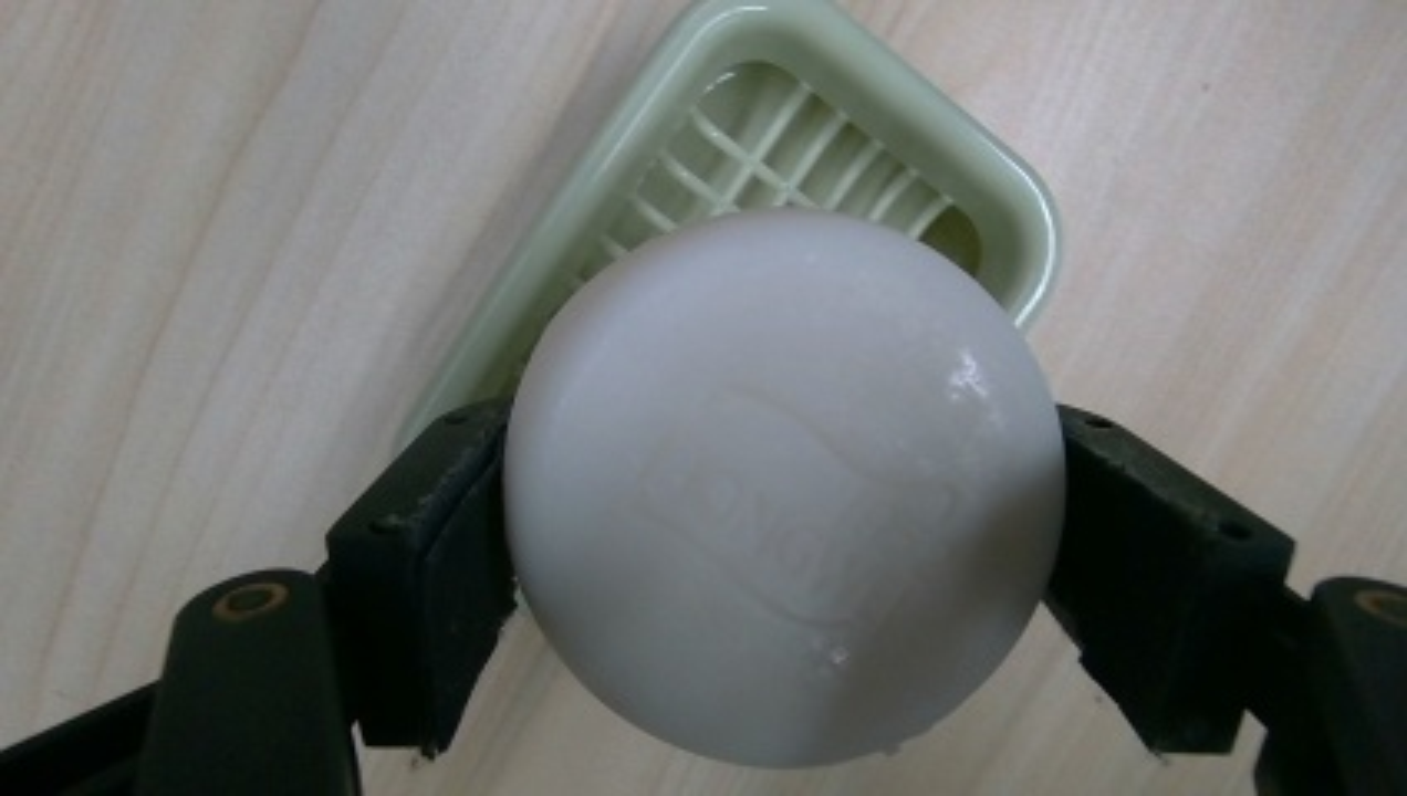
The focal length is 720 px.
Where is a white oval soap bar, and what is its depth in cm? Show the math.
Location: (784, 475)
Endpoints: (506, 487), (1063, 487)
Size in the image = 1063 - 506 = 557 px
Actual size ≈ 6.1 cm
Depth = focal length × actual size / size in the image = 720 × 6.1 / 557 = 7.9 cm
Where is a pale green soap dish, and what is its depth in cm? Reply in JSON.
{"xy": [774, 114], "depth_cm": 15.0}
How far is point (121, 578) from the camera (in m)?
0.160
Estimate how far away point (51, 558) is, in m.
0.159
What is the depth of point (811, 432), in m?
0.074
